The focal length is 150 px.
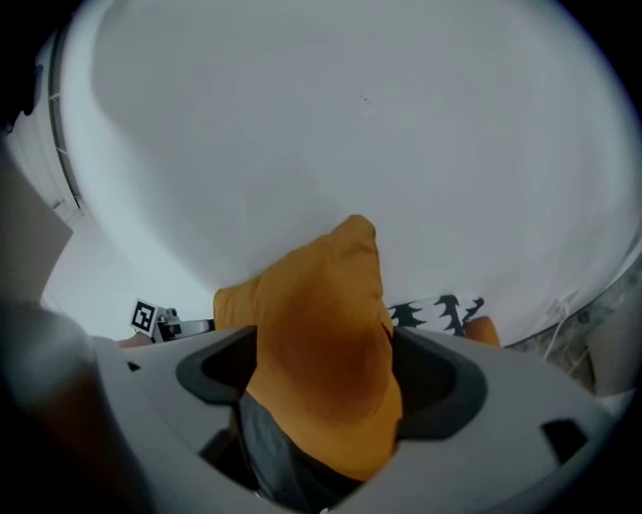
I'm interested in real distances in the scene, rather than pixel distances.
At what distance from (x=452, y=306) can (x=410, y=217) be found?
144 mm

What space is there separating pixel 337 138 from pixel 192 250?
310mm

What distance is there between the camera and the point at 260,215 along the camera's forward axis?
151 millimetres

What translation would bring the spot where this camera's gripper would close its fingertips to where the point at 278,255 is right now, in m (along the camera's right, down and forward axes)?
(-0.046, -0.053, 0.076)

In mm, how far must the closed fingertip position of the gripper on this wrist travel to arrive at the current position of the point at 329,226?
87

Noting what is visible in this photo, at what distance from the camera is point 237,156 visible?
4.52 inches

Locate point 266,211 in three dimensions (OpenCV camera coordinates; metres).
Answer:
(-0.057, -0.045, 0.146)

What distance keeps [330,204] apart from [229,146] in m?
0.111

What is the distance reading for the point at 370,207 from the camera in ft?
0.391

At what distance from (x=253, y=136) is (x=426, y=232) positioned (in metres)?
0.170

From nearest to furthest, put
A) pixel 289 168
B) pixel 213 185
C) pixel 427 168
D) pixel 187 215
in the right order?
pixel 427 168 < pixel 289 168 < pixel 213 185 < pixel 187 215

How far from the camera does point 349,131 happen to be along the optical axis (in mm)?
88

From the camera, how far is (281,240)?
0.164 m

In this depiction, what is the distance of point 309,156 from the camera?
0.106 metres

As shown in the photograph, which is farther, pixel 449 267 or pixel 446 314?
pixel 446 314

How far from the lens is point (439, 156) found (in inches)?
3.09

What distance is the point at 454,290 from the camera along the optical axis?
6.06 inches

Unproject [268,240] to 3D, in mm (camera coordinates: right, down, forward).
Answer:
(-62, -17, 169)

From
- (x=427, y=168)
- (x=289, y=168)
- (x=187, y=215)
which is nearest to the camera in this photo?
(x=427, y=168)

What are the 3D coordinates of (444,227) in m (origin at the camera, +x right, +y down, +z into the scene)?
(0.106, -0.024, 0.108)

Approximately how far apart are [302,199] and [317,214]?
0.019 meters

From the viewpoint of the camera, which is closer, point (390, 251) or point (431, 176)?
point (431, 176)

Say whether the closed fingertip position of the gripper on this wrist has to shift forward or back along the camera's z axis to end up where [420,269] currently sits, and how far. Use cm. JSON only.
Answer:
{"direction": "forward", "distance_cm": 3.8}

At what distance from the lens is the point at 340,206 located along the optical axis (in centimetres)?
12.5

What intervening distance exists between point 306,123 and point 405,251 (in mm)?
138

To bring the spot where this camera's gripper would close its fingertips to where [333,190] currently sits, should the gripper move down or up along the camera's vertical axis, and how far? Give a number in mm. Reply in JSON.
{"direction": "up", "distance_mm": 107}
